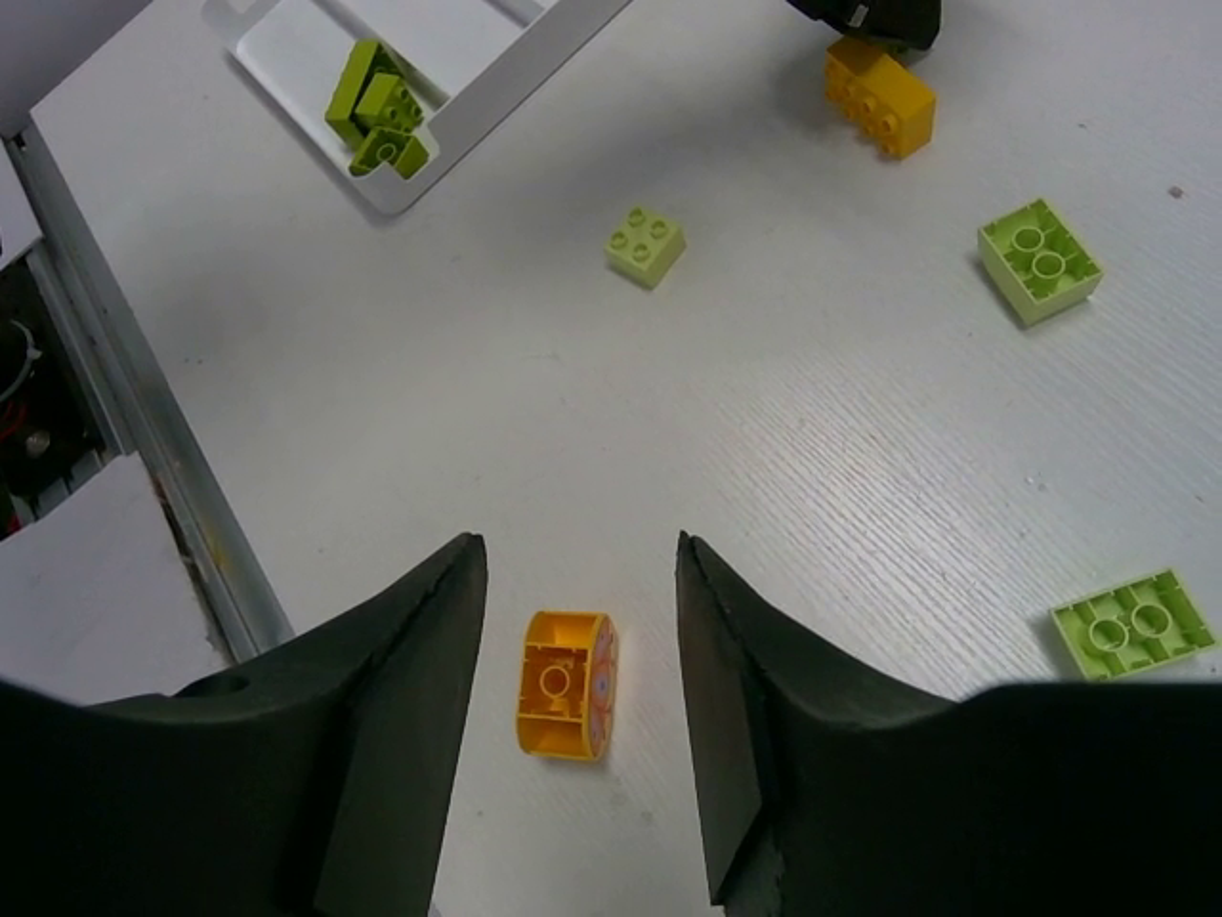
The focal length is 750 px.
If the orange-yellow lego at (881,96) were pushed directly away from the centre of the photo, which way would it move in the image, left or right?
right
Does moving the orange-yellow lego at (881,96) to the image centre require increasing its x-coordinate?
no
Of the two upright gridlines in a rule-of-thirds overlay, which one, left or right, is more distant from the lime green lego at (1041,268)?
left
